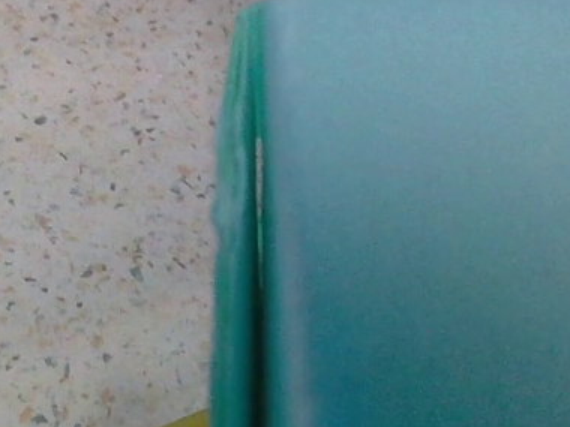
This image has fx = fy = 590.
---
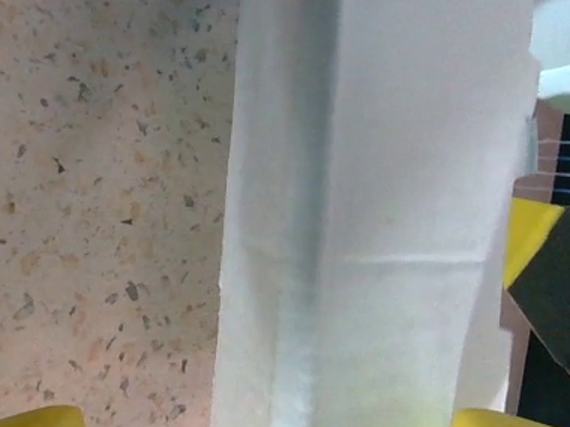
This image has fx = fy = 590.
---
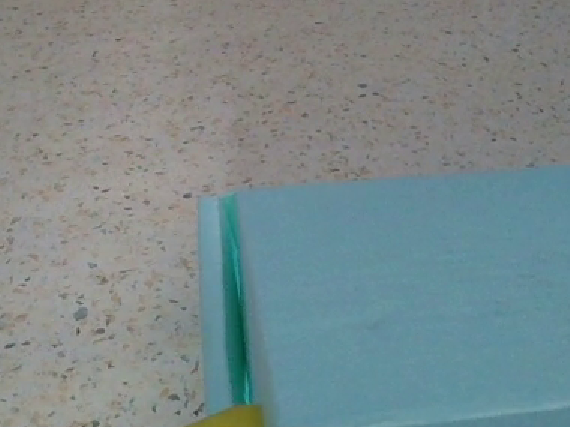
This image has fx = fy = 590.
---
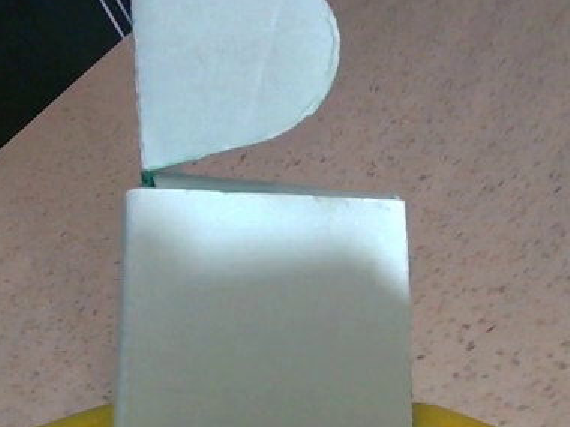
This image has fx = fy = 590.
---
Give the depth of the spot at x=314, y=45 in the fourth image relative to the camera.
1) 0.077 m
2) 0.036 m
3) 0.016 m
1

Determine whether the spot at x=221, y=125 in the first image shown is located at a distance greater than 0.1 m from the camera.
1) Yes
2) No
1

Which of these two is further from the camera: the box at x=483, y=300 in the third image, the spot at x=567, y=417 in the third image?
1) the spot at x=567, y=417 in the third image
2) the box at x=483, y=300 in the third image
2

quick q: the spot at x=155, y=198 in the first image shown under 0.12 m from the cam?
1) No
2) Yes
1

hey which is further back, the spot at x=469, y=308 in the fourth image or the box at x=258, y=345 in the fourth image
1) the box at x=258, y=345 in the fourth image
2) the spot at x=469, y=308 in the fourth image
2

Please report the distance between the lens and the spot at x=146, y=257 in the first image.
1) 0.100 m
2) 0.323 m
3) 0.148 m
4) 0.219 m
3

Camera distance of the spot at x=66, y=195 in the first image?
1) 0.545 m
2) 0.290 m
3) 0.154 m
3

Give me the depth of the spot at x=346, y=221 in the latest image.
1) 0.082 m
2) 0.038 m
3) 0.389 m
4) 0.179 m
1

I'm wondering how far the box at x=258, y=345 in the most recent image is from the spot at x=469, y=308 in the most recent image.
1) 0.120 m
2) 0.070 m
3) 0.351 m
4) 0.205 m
4

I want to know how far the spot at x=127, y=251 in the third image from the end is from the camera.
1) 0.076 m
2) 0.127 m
2

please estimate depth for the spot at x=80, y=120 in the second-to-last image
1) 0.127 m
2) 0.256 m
2

